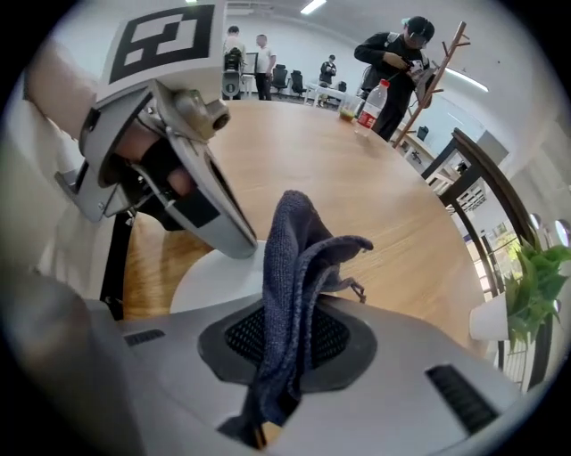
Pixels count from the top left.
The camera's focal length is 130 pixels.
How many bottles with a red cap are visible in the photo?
There is one bottle with a red cap.

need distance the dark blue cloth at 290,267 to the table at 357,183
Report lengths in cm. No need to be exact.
23 centimetres

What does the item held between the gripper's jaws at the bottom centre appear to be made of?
It appears to be made of woven fabric.

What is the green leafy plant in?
The green leafy plant is in a white pot.

